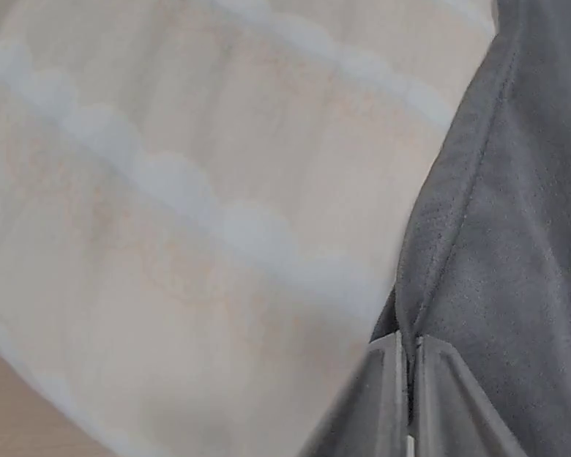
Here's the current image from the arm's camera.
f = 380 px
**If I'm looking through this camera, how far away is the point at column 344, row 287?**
4.4 inches

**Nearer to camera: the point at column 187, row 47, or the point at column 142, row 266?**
The point at column 142, row 266

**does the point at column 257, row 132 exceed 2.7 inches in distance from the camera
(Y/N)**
Y

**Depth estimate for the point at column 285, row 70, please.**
5.3 inches

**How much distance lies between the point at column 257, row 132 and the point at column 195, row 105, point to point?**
0.9 inches

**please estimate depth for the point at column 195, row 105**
5.0 inches

